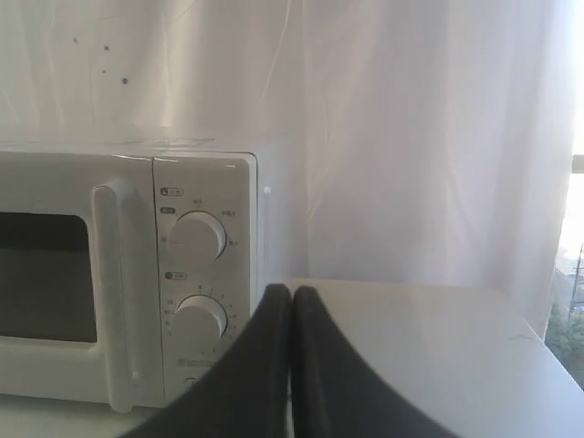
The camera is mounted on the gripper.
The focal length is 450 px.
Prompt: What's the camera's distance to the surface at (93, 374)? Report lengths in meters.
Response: 0.420 meters.

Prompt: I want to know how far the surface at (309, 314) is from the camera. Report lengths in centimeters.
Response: 9.8 centimeters.

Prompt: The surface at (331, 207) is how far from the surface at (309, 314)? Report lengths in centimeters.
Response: 60.7 centimeters.

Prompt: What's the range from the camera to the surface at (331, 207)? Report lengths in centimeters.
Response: 70.2 centimeters.

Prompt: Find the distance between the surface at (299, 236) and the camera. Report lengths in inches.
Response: 28.3 inches.

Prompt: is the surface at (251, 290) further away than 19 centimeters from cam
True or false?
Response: True.

